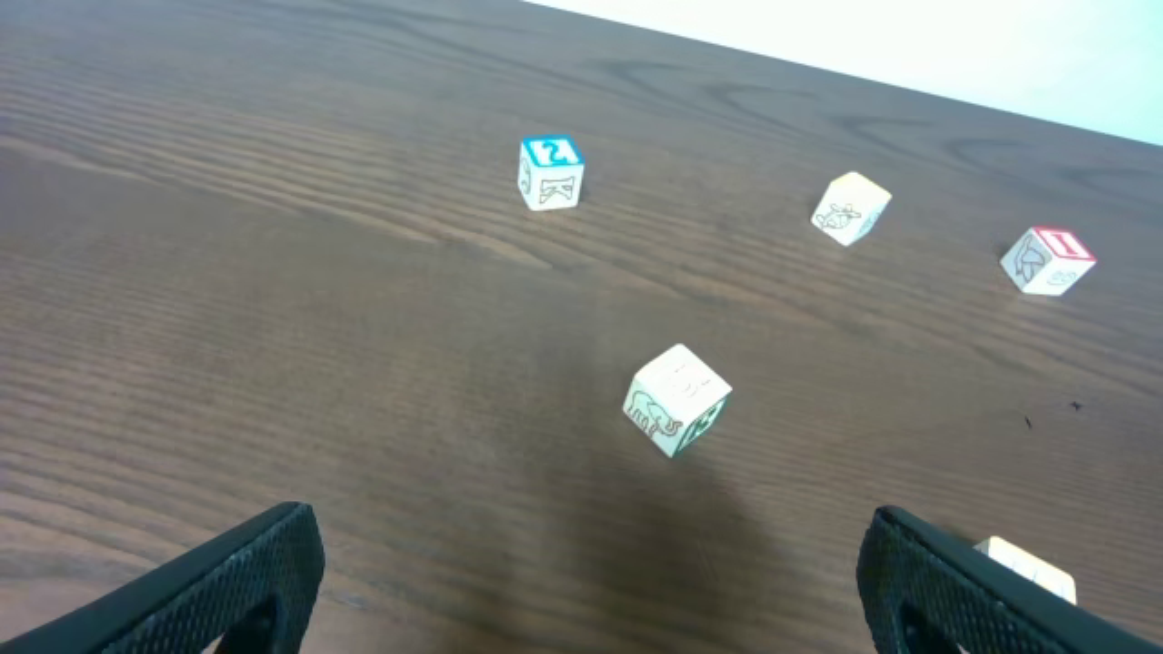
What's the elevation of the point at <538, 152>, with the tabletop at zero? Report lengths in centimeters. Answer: 3.2 centimetres
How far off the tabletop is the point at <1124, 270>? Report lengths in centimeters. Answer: 0.0 centimetres
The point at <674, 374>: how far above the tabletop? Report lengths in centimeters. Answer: 3.0 centimetres
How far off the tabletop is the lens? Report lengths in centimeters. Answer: 21.7 centimetres
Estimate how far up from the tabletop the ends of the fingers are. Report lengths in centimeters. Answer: 12.4 centimetres
